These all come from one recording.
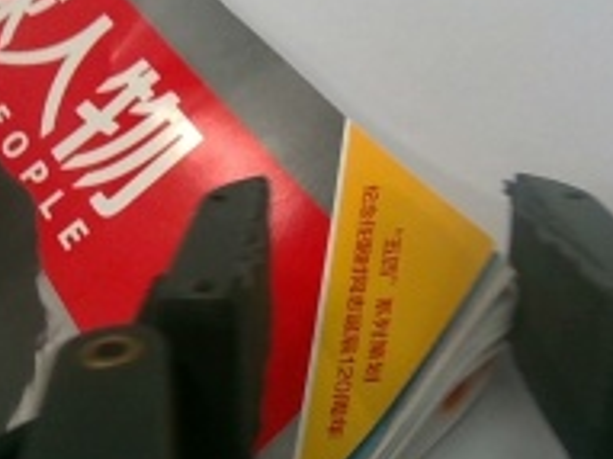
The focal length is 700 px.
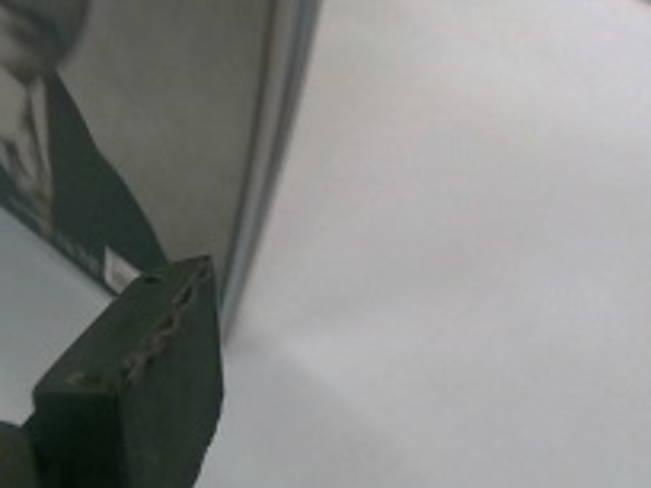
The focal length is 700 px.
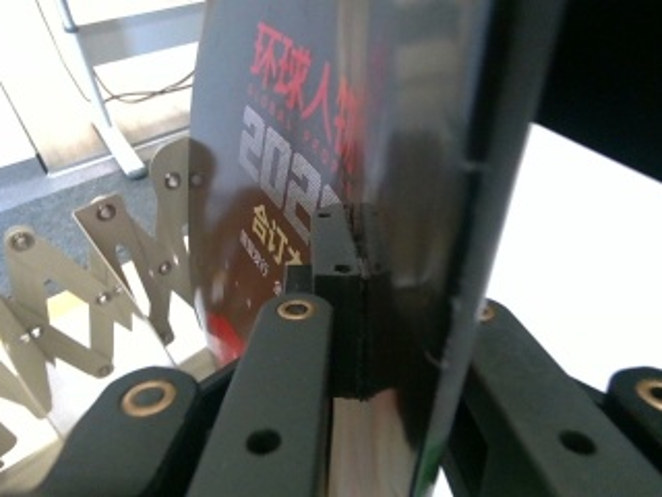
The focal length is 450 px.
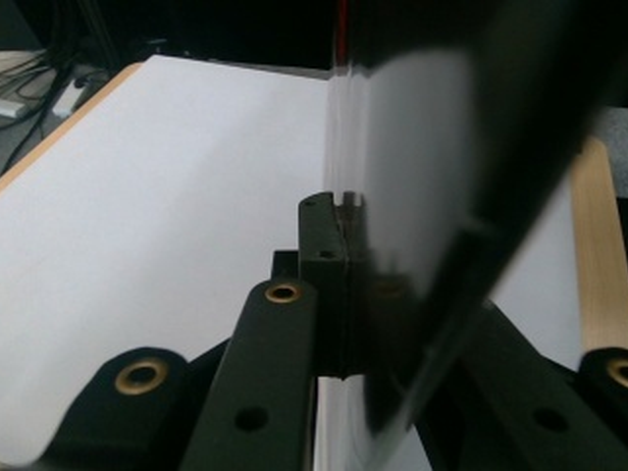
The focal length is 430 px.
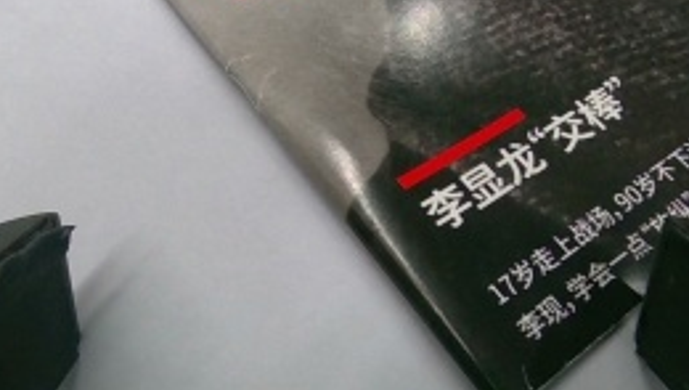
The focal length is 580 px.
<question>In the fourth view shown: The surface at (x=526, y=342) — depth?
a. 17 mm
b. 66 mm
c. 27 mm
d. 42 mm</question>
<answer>b.</answer>
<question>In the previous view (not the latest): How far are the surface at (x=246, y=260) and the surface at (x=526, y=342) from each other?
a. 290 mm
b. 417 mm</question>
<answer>a.</answer>
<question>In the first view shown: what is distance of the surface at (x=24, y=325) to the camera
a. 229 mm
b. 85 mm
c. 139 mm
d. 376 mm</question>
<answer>c.</answer>
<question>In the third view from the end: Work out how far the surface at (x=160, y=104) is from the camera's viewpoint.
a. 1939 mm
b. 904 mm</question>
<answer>a.</answer>
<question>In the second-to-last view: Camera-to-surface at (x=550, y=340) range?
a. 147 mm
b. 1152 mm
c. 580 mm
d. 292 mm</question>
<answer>d.</answer>
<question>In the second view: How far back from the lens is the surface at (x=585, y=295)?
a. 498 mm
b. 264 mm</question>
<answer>b.</answer>
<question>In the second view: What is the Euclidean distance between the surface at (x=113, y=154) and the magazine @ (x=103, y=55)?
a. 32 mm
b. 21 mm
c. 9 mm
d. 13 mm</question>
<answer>a.</answer>
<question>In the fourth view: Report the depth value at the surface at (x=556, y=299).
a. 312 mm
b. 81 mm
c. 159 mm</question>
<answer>a.</answer>
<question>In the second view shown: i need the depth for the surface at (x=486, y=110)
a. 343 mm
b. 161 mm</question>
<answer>a.</answer>
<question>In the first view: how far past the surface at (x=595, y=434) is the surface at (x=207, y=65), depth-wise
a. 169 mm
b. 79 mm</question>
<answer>b.</answer>
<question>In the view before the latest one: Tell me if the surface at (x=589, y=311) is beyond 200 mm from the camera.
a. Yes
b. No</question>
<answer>a.</answer>
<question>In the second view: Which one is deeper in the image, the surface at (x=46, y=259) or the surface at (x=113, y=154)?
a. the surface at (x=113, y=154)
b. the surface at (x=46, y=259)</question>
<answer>b.</answer>
